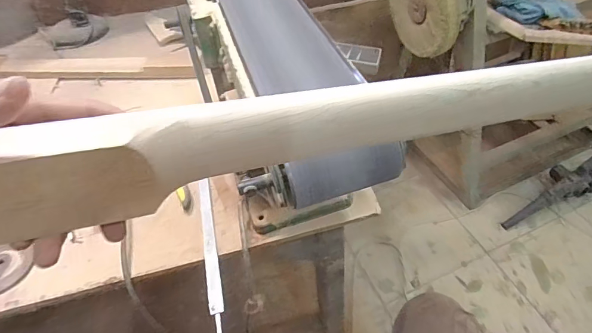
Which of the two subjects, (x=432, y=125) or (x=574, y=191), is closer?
(x=432, y=125)

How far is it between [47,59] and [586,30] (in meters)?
1.34

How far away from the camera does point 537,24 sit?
108.6 centimetres

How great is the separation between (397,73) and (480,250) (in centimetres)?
66.6

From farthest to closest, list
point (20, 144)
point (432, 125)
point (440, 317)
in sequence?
1. point (440, 317)
2. point (432, 125)
3. point (20, 144)

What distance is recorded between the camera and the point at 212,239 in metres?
0.61

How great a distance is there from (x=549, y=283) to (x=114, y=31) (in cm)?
145.7

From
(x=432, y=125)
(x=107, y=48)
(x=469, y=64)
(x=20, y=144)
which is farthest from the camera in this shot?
(x=469, y=64)

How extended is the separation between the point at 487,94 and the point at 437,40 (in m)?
0.80

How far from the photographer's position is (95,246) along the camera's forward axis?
1.993ft

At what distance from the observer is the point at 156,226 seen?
2.101 ft

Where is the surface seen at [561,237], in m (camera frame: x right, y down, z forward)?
(0.885, 0.237, 1.298)

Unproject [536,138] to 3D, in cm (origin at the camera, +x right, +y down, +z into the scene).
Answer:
(88.4, -10.4, 142.1)

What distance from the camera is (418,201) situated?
1470 millimetres

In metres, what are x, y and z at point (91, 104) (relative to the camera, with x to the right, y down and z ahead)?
(-0.120, -0.037, 0.246)

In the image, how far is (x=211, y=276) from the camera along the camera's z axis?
0.57 meters

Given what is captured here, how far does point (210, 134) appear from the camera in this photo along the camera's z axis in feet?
0.80

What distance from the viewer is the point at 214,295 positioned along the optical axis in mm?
553

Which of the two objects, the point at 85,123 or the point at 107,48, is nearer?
the point at 85,123

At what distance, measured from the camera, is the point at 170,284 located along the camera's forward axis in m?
1.01

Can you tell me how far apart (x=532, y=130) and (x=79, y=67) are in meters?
1.50

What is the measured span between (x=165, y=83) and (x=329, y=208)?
1.695 feet

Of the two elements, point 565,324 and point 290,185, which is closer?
point 290,185
